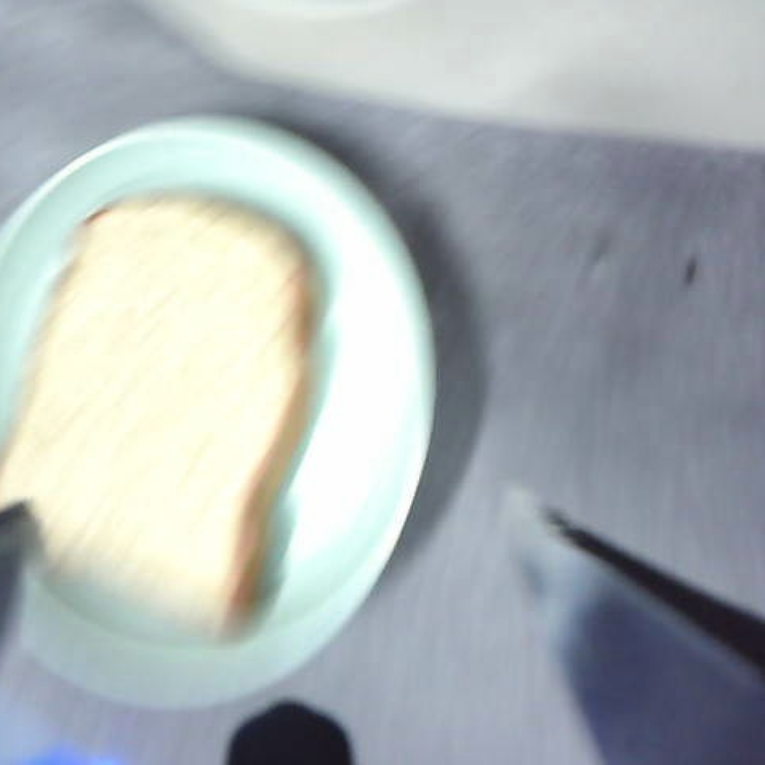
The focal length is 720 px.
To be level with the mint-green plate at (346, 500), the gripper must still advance 9.8 cm.
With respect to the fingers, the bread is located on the left.
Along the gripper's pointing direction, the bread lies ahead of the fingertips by 11.6 cm.
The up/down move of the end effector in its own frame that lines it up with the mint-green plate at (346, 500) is 5.5 cm down.
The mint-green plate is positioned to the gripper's right.
